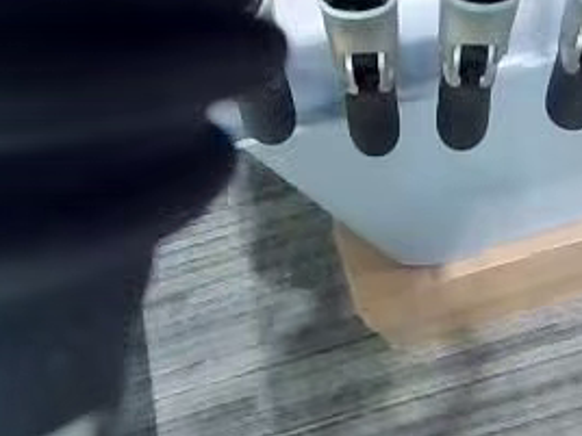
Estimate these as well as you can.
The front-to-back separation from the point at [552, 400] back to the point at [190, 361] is 8.3 centimeters.
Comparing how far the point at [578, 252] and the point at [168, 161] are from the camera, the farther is the point at [578, 252].
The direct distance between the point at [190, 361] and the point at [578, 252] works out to 35.5 centimeters.
